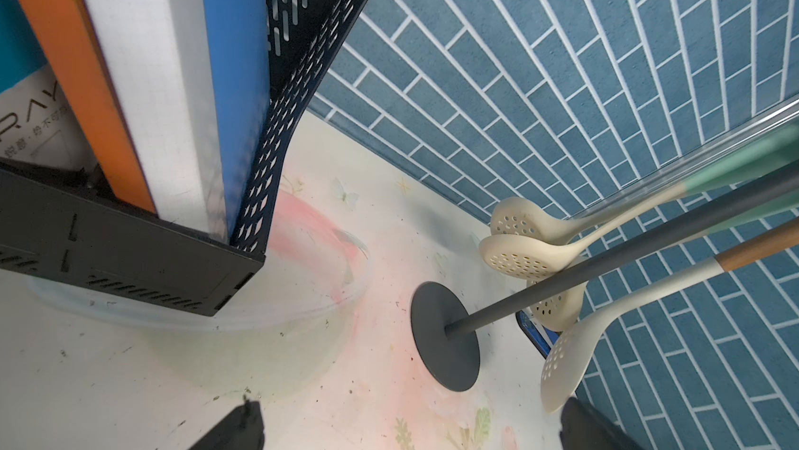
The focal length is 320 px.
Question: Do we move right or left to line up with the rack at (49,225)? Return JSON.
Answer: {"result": "left"}

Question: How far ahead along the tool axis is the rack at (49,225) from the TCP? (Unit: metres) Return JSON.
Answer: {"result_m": 0.08}

